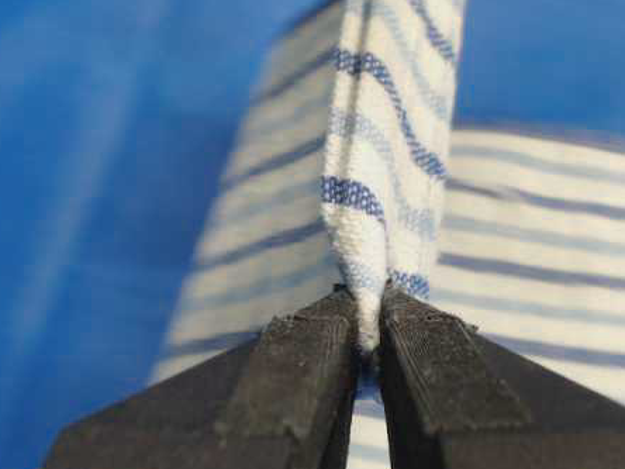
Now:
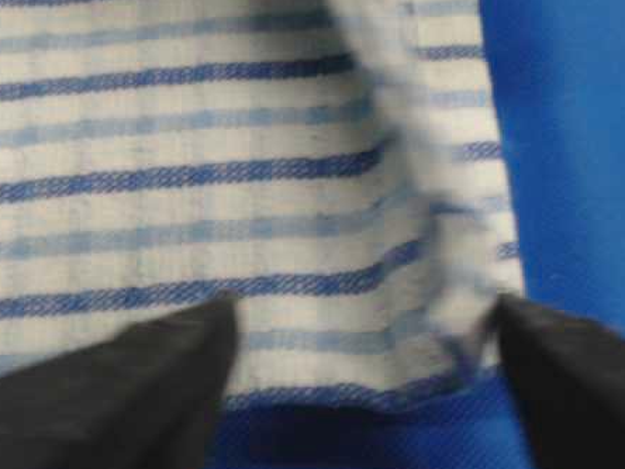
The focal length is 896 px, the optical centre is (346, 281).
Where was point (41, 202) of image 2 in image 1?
[613, 372]
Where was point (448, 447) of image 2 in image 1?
out of view
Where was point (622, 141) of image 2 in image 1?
out of view
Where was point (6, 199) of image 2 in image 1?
[585, 364]
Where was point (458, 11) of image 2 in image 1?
out of view
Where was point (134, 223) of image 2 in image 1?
out of view
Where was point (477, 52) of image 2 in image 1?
out of view
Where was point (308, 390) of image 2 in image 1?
out of view
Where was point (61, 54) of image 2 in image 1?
out of view
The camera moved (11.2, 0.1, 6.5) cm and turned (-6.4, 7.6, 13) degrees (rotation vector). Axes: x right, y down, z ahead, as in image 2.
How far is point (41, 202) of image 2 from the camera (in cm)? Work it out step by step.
Same point in image 1: (613, 372)
Lens distortion: small
With the camera's turn undone = (613, 372) rotated by (6.4, -7.6, -13) degrees = (490, 224)
Disparity in x = 490 - 41 = 449 px
Pixels from centre = 490 - 346 = 144 px
Depth = (focal length * move right - pixels from centre * move ahead) / disparity = (896 * 11.2 - 144 * 6.5) / 449 = (10035.2 - 936) / 449 = 9099.2 / 449 = 20.3 cm
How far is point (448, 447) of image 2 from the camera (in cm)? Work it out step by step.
Same point in image 1: out of view, so can't triangulate
Depth ≈ 18.4 cm
